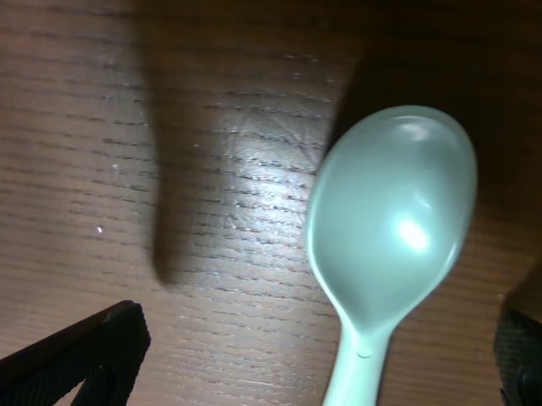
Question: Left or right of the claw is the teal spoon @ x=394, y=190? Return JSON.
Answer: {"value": "right"}

